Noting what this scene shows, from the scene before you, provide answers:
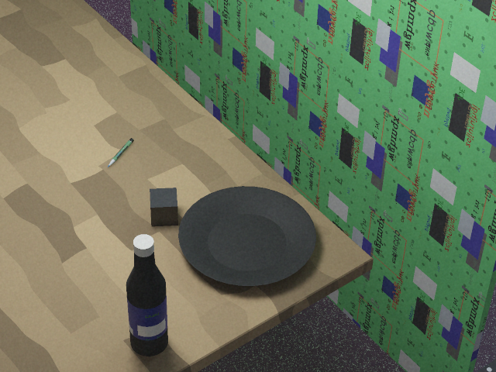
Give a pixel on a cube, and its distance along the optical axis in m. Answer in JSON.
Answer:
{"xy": [163, 207], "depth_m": 2.014}

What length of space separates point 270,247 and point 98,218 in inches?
12.23

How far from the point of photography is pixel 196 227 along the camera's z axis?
202.8 cm

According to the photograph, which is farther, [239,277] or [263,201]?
[263,201]

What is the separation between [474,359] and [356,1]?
81.9 cm

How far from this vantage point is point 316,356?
2.792 metres

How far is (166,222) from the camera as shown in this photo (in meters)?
2.040

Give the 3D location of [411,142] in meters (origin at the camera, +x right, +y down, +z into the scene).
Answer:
(0.331, -0.087, 2.362)

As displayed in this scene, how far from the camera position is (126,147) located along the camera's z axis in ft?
7.159

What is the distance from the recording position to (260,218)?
206.0 cm

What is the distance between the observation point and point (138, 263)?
1.716 metres

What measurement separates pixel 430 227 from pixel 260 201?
50.8cm

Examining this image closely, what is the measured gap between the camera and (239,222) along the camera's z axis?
2050 mm

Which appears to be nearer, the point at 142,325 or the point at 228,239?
the point at 142,325

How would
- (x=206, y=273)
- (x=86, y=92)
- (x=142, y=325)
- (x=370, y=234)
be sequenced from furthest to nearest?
(x=370, y=234), (x=86, y=92), (x=206, y=273), (x=142, y=325)

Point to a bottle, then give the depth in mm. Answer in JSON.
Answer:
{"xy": [146, 301], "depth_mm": 1748}

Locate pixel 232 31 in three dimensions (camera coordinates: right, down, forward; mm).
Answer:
(-38, -365, 2762)

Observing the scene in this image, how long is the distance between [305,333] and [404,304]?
0.992 feet

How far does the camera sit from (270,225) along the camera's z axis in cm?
204.6
